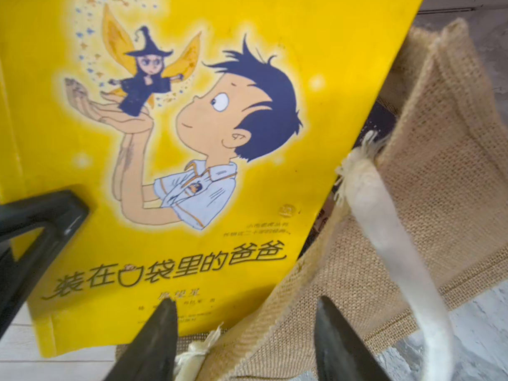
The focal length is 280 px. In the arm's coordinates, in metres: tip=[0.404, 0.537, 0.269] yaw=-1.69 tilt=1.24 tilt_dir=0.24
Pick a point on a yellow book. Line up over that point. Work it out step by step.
Yellow book: pixel (178, 55)
Where the gripper would land: (458, 349)
Gap right in the picture ≈ 0.011 m (measured parallel to the ground, though from here the point appears left of the landing spot)
Gap up in the picture ≈ 0.075 m
Picture right, in the arm's axes = (cos(yaw), sin(yaw)) = (cos(-1.69), sin(-1.69)) = (-0.119, -0.993)
Picture up, in the arm's axes = (-sin(yaw), cos(yaw)) = (0.993, -0.119)
Move = gap right * picture right + gap up * picture up = 0.011 * (-0.119, -0.993) + 0.075 * (0.993, -0.119) = (0.073, -0.020) m
Target = tip + move = (0.404, 0.537) + (0.073, -0.020) = (0.477, 0.517) m
Length of the move = sqrt(0.073^2 + (-0.020)^2) = 0.076 m
Already lined up (within 0.02 m)? 0.076 >= 0.02, so no
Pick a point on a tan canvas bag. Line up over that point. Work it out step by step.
Tan canvas bag: pixel (455, 174)
Where the gripper would land: (458, 349)
Gap right in the picture ≈ 0.063 m
Gap up in the picture ≈ 0.059 m
Picture right, in the arm's axes = (cos(yaw), sin(yaw)) = (cos(-1.69), sin(-1.69)) = (-0.119, -0.993)
Picture up, in the arm's axes = (-sin(yaw), cos(yaw)) = (0.993, -0.119)
Move = gap right * picture right + gap up * picture up = 0.063 * (-0.119, -0.993) + 0.059 * (0.993, -0.119) = (0.051, -0.070) m
Target = tip + move = (0.404, 0.537) + (0.051, -0.070) = (0.455, 0.467) m
Length of the move = sqrt(0.051^2 + (-0.070)^2) = 0.087 m
Already lined up (within 0.02 m)? 0.087 >= 0.02, so no
